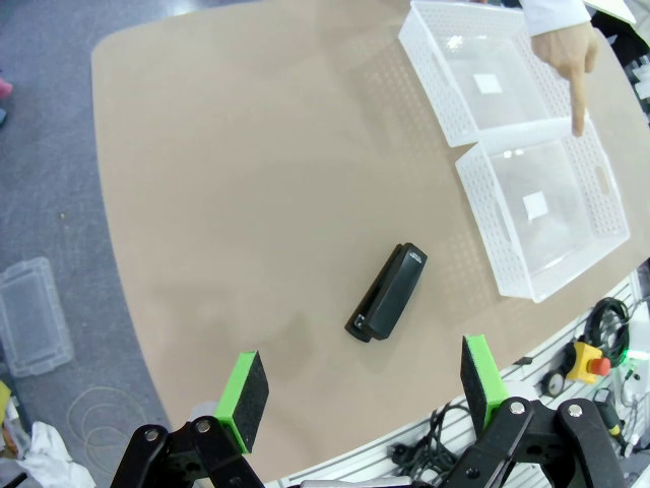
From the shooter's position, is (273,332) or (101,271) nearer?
(273,332)

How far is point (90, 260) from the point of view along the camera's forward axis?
1.11 meters

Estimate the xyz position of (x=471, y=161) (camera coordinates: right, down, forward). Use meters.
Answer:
(0.186, -0.112, 0.436)

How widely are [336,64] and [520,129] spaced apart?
0.26 metres

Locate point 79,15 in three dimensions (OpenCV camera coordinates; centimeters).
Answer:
(-118.0, -111.9, 121.9)

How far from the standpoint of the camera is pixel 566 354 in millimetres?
641

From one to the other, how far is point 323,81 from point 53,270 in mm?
1187

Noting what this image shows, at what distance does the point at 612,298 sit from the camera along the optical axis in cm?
68.3

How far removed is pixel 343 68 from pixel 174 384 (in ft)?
1.44

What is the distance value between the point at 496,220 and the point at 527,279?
83 millimetres

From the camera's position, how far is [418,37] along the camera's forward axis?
437 millimetres

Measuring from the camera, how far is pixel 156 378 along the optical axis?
34.7 centimetres

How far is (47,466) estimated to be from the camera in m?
0.87

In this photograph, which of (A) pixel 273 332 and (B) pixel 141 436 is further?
(A) pixel 273 332

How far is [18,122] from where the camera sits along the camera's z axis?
42.98 inches

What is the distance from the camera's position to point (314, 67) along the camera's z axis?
444 millimetres

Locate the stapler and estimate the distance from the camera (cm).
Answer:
(388,293), 37.7 cm

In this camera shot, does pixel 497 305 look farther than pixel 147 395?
No
